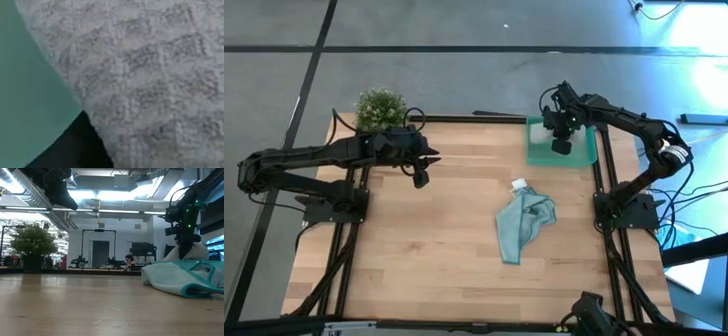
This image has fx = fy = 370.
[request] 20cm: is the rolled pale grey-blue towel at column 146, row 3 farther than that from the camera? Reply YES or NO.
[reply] NO
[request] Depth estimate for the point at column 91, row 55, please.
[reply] Seen from the camera, the point at column 91, row 55 lies at a depth of 7.3cm.
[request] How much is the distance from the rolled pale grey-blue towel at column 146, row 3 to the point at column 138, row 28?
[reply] The distance of the rolled pale grey-blue towel at column 146, row 3 from the point at column 138, row 28 is about 0.6cm.
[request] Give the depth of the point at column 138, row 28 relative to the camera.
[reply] The z-distance from the camera to the point at column 138, row 28 is 7.2cm.
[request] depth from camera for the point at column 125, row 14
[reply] The distance from the camera to the point at column 125, row 14 is 7.3cm.
